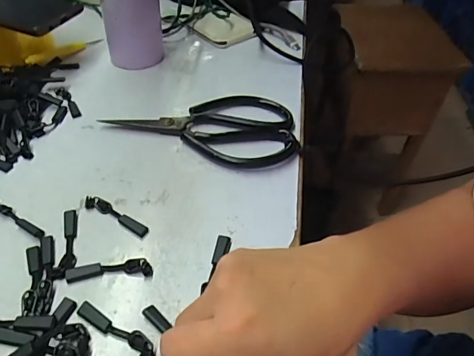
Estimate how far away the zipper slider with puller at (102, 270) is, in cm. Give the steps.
Edge pixels: (64, 273), (152, 267)
True size ~ 6.0 cm
Apparent size = sqrt((152 - 64)**2 + (273 - 267)**2) = 88 px
Focal length ~ 400 px
Distance = focal length * true size / apparent size = 400 * 6.0 / 88 = 27.3 cm
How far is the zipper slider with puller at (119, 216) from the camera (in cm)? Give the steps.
Edge pixels: (85, 198), (148, 233)
True size ~ 5.5 cm
Apparent size = sqrt((148 - 85)**2 + (233 - 198)**2) = 72 px
Distance = focal length * true size / apparent size = 400 * 5.5 / 72 = 30.6 cm
